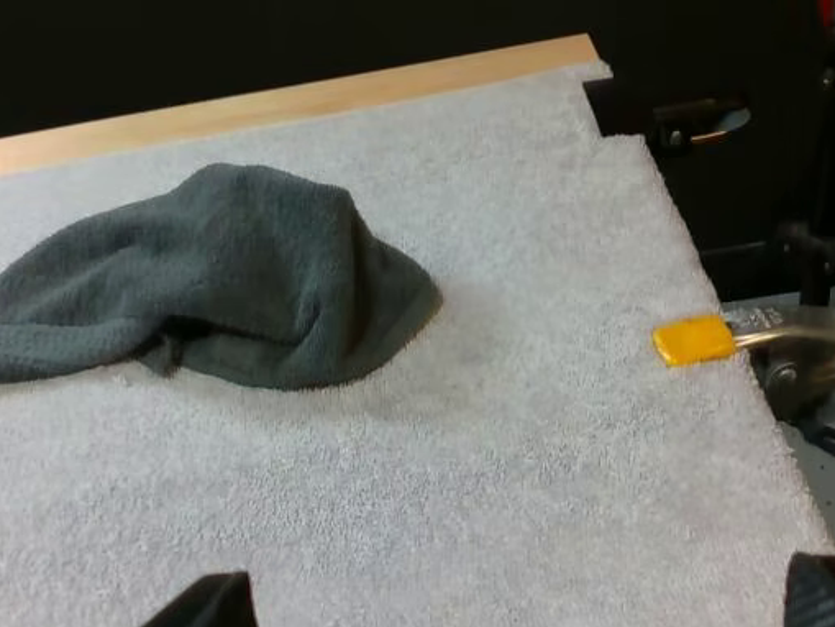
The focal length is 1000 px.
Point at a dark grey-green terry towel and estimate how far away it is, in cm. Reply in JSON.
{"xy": [250, 278], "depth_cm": 46.1}
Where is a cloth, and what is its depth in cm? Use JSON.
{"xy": [515, 545], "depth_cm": 38.8}
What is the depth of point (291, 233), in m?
0.467
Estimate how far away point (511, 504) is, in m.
0.402
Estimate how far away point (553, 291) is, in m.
0.489
